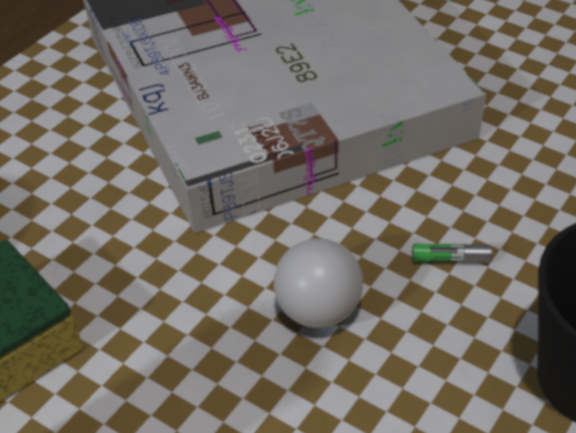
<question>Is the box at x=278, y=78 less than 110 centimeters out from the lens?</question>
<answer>yes</answer>
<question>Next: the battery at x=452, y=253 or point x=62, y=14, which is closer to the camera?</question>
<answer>the battery at x=452, y=253</answer>
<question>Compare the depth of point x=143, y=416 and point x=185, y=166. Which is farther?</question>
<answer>point x=185, y=166</answer>
